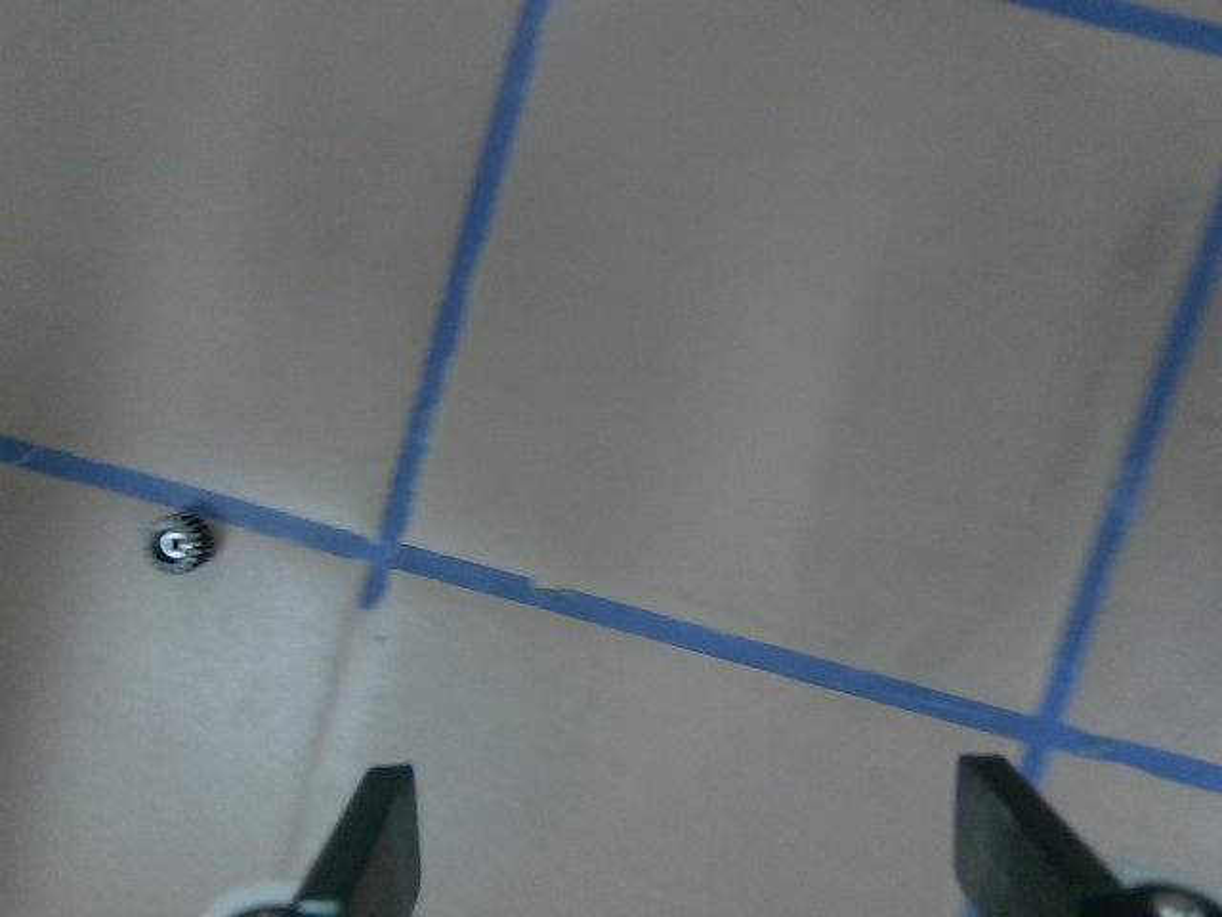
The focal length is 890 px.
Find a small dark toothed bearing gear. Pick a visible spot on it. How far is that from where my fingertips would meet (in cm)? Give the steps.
Where the fingertips would meet: pixel (680, 778), depth ≈ 16.0 cm
Small dark toothed bearing gear: pixel (180, 539), depth ≈ 32.4 cm
Forward = object depth − fingertip depth = 32.4 − 16.0 = 16.4 cm
Right of the fingertips ≈ -17.0 cm
Down from the fingertips ≈ -2.8 cm
Straight-line distance = √(forward² + right² + down²) = √(16.4² + (-17.0)² + (-2.8)²) = 23.8 cm
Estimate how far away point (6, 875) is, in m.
0.34
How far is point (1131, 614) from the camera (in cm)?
30.9
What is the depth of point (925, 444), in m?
0.31
